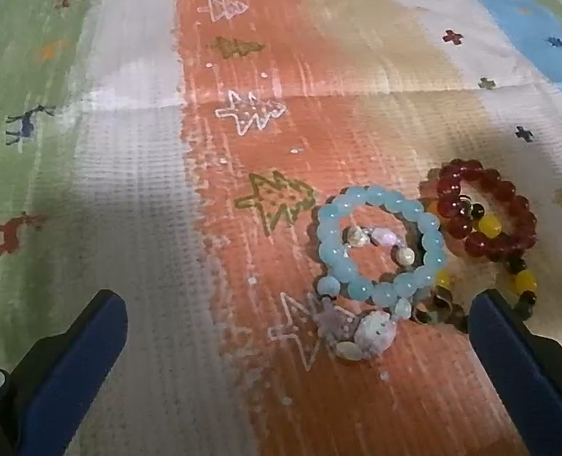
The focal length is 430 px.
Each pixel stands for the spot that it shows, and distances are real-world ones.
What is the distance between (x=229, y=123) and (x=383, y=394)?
17.0 cm

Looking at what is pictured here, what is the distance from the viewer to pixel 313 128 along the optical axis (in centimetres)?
24.9

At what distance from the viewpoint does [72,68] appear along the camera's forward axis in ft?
0.839

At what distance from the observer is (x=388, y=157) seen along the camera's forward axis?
24.4 cm

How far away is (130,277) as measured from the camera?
187 mm

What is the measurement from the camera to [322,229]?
20.5cm

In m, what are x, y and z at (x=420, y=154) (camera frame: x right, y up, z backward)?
(0.085, 0.044, -0.247)

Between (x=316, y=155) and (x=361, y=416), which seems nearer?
(x=361, y=416)

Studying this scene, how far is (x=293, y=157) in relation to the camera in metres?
0.235

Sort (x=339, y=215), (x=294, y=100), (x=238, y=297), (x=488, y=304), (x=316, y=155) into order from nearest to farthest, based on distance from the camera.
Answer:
(x=488, y=304) → (x=238, y=297) → (x=339, y=215) → (x=316, y=155) → (x=294, y=100)

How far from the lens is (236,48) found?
0.284 metres

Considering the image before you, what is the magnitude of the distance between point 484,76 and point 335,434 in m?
0.287

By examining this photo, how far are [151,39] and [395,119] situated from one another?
0.184m

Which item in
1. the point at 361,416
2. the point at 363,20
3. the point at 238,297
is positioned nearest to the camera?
the point at 361,416

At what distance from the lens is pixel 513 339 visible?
8.4 cm

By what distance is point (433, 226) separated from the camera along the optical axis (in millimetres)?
213

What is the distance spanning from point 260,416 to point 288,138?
0.503 feet

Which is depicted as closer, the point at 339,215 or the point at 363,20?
the point at 339,215

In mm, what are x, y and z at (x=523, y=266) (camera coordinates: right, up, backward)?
(135, -25, -210)

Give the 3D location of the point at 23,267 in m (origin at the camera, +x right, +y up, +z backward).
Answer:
(-0.125, -0.022, -0.180)

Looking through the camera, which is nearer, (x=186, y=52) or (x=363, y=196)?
(x=363, y=196)

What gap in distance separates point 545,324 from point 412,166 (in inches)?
4.74

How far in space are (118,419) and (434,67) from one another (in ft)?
1.020
